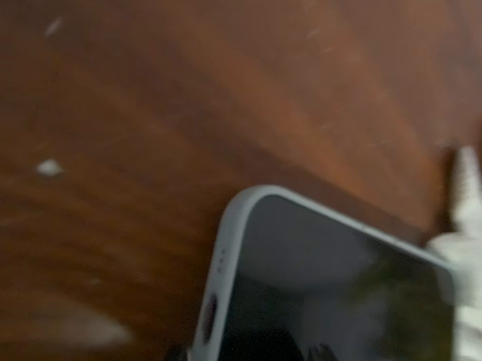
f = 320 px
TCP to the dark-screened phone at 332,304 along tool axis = 1.2 centimetres
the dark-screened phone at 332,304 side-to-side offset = right by 2.9 centimetres
